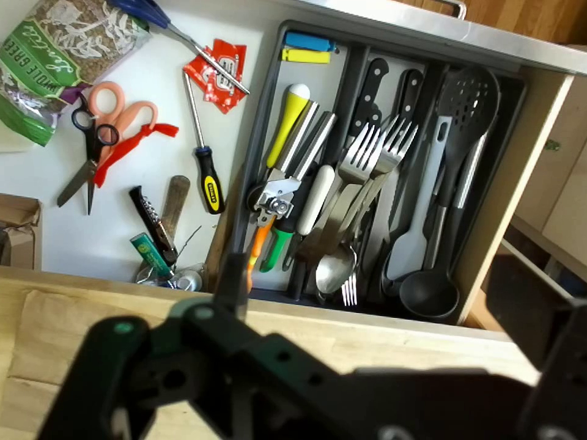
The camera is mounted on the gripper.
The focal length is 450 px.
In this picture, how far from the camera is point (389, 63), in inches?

Maybe 22.8 inches.

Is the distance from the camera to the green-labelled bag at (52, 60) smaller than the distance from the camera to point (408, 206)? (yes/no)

Yes.

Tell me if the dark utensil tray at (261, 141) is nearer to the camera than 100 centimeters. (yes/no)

Yes.

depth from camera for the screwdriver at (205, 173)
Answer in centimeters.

I'd say 60.2 centimeters.

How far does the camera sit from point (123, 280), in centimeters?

It's about 67.6 centimeters away.

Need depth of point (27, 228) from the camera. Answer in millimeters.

602 millimeters, roughly.

